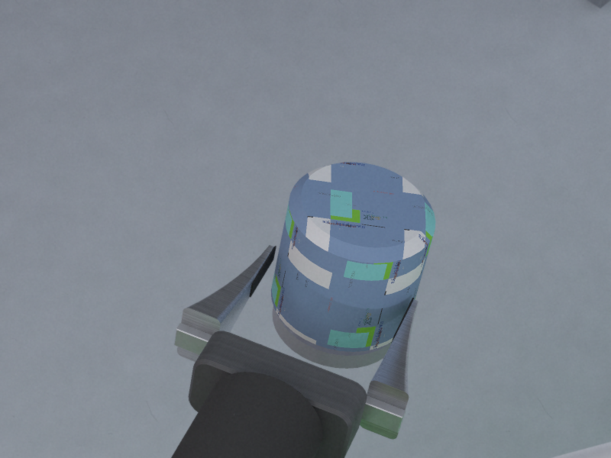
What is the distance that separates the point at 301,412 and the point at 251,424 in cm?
3.2

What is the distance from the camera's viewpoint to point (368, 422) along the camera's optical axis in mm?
863

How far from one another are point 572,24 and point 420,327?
2.062 ft

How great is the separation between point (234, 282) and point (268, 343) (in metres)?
1.232

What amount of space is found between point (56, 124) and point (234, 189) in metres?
0.293

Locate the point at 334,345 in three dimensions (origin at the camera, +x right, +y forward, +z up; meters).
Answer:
(0.016, 0.918, -0.067)

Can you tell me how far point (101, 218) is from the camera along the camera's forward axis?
7.378 ft

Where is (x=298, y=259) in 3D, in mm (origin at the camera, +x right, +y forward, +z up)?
(-4, 896, -17)

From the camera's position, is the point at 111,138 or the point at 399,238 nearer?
the point at 399,238

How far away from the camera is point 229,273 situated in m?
2.190

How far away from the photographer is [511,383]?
208.2 cm

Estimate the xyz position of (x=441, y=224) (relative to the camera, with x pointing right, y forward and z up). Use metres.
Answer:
(0.192, 2.244, 0.007)

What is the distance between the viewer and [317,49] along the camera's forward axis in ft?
8.049

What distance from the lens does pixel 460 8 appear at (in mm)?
2509

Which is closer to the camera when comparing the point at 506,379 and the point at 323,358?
the point at 323,358

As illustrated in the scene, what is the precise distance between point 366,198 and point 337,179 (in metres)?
0.022

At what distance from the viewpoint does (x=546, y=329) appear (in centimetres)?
213.4

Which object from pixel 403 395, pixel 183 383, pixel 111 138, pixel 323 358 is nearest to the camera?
pixel 403 395

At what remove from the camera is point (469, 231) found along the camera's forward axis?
7.335 feet

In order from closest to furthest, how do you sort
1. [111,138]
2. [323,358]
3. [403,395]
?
[403,395] < [323,358] < [111,138]

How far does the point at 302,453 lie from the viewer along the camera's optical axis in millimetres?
802

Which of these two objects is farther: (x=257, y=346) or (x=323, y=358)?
(x=323, y=358)

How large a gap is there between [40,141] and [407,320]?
1.517 metres
